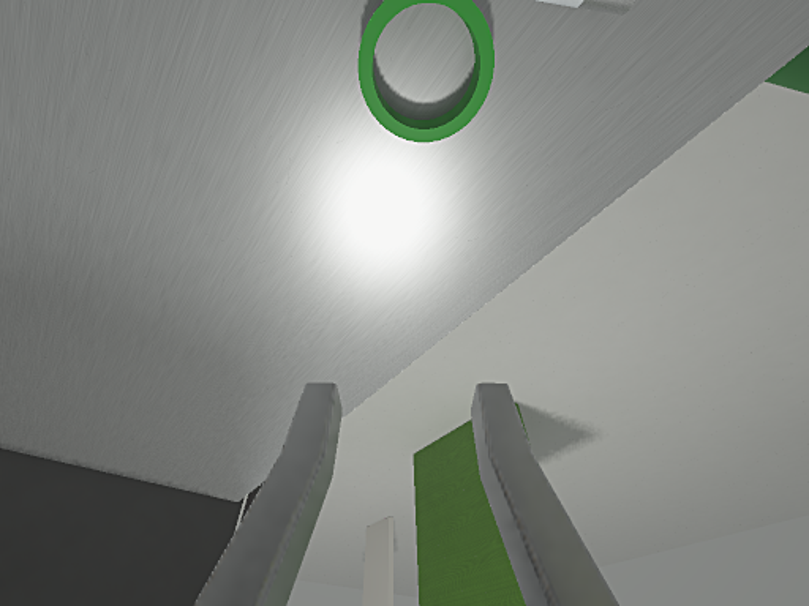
What side-to-side motion aligns the claw with the roll of tape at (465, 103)?
Right: 45 mm
What's the lateral misalignment of the point at (299, 145) relative to the jaws?
Left: 91 mm
Does the point at (342, 35) lie on the left-hand or right-hand side of the gripper?
Left
side-to-side offset of the point at (146, 212) from fingertips
Left: 249 mm
